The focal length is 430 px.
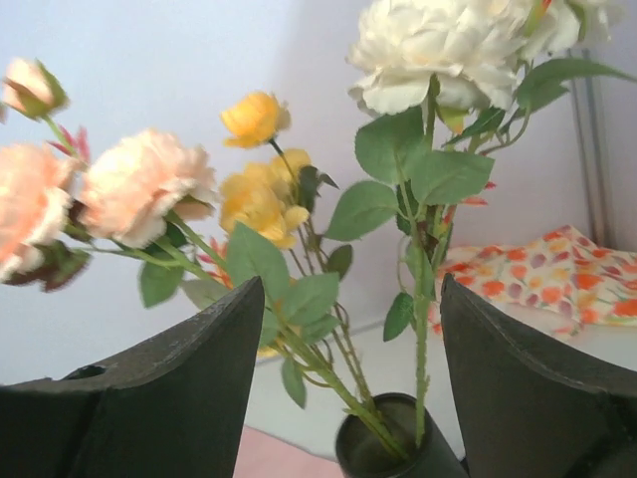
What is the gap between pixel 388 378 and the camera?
619 millimetres

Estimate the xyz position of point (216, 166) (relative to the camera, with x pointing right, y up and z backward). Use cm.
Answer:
(-15.1, 10.8, -65.9)

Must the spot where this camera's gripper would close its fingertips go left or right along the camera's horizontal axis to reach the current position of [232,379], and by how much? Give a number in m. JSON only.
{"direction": "left", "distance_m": 0.034}

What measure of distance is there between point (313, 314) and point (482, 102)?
0.535 ft

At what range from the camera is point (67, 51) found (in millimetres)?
597

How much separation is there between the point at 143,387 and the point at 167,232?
0.21 m

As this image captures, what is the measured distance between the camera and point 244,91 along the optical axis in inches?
24.12

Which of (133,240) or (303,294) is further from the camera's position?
(303,294)

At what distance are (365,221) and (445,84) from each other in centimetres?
8.0

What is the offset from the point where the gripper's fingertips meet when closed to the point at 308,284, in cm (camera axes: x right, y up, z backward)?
(-1.8, -1.1, -12.2)

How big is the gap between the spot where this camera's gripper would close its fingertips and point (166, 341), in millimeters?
71

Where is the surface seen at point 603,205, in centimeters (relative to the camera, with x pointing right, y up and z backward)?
(45.5, 5.3, -64.3)

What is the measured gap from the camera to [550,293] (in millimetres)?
558

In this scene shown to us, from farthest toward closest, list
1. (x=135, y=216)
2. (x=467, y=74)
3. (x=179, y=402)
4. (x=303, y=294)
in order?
(x=303, y=294) > (x=135, y=216) > (x=467, y=74) > (x=179, y=402)

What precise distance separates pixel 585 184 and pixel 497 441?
695mm

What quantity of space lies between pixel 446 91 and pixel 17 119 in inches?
26.66

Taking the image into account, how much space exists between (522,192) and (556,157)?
7.3 cm

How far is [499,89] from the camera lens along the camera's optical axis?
6.33 inches

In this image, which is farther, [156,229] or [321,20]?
[321,20]

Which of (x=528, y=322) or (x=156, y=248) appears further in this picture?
(x=528, y=322)

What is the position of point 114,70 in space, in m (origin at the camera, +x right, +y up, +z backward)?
(-0.275, 0.230, -0.606)

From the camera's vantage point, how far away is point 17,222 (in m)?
0.22

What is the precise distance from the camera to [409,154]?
0.19m

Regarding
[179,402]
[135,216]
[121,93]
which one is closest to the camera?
[179,402]

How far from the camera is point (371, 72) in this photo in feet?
0.56

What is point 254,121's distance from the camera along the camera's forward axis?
12.64 inches

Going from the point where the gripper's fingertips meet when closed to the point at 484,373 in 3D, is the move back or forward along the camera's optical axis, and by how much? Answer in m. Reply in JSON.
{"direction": "back", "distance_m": 0.052}
